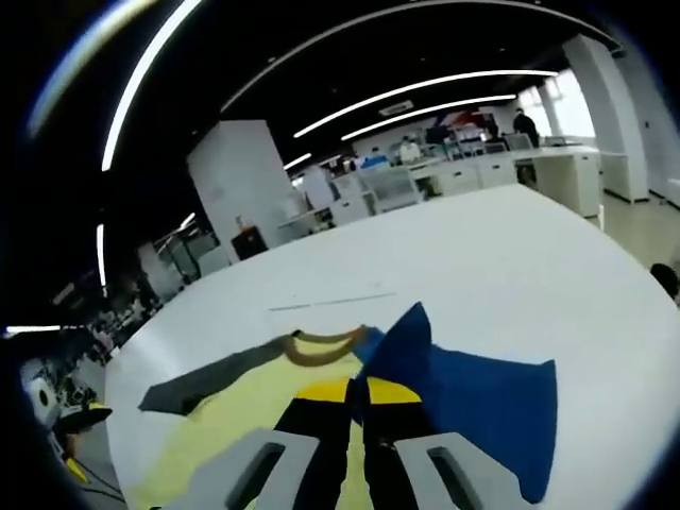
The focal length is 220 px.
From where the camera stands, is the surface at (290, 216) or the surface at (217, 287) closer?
surface at (217, 287)
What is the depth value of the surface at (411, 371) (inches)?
5.7
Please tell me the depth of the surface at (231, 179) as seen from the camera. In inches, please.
100.0
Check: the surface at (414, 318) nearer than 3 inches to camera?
No
